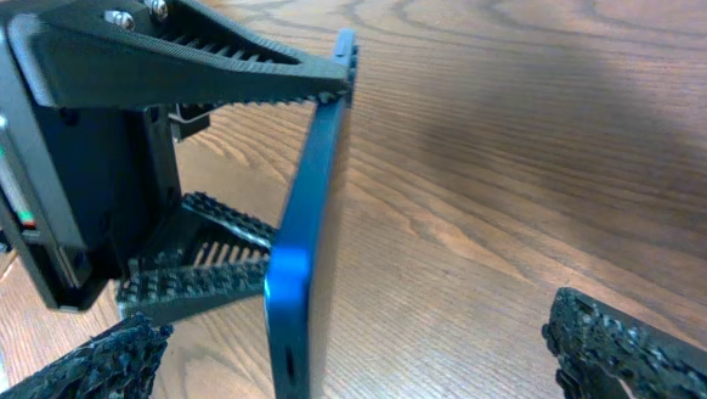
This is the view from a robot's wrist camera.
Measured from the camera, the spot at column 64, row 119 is 9.9 centimeters away.
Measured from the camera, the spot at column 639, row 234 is 25.2 centimeters away.
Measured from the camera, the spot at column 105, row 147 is 12.2 centimeters away.
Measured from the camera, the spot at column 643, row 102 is 28.4 centimeters away.
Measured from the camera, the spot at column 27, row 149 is 9.1 centimeters away.
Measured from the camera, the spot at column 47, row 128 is 9.2 centimeters away.
